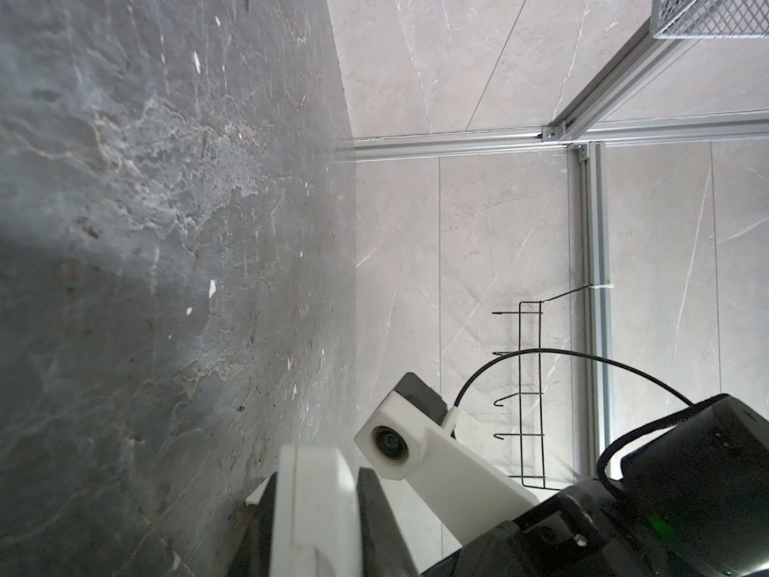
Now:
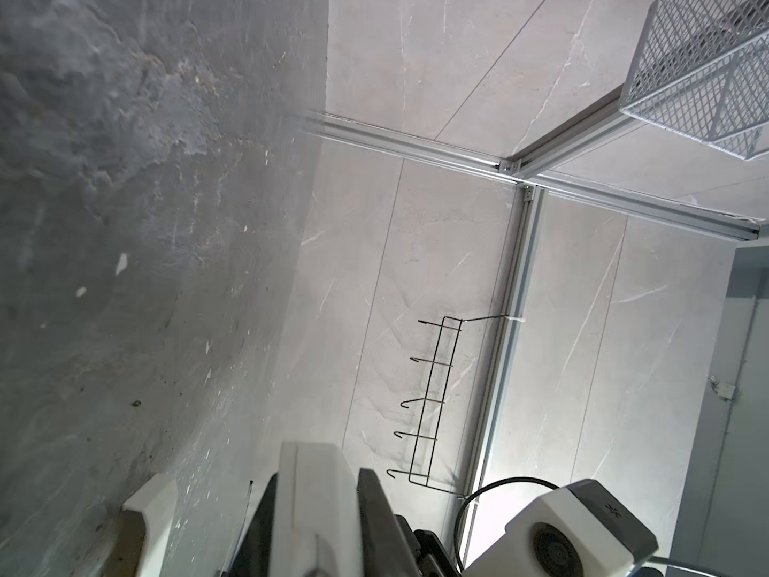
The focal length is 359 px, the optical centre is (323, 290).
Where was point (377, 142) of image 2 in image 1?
[409, 150]
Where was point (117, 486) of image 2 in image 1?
[238, 482]
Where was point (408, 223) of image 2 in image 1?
[459, 218]
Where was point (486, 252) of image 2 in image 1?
[551, 225]
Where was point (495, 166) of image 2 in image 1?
[537, 136]
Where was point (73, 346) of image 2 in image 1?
[190, 354]
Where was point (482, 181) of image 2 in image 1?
[527, 155]
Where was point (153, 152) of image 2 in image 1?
[219, 198]
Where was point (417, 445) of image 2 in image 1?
[523, 444]
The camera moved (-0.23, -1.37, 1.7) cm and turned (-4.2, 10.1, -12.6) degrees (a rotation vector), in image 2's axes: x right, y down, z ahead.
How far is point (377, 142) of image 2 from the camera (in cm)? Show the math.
In image 1: (409, 150)
Lens distortion: small, but non-square pixels can throw off triangulation
Estimated depth: about 76.3 cm
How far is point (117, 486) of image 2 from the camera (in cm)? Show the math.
In image 1: (238, 482)
Lens distortion: small, but non-square pixels can throw off triangulation
Estimated depth: about 12.9 cm
